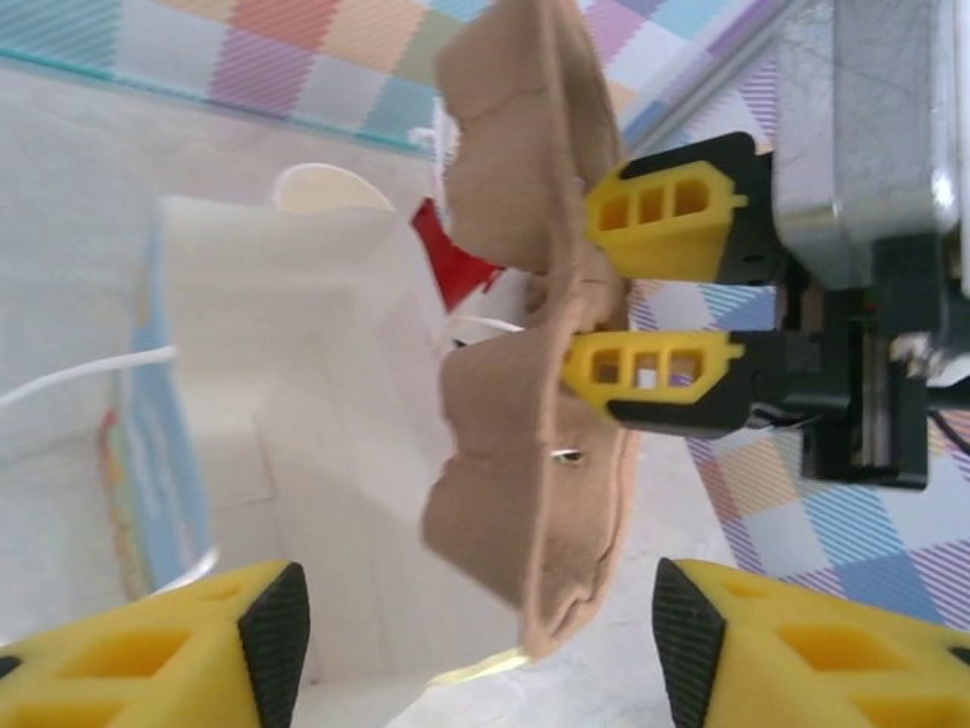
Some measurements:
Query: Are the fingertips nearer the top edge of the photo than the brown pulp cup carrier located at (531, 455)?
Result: No.
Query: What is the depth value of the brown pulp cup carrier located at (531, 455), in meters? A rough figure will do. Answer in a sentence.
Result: Its depth is about 0.14 m.
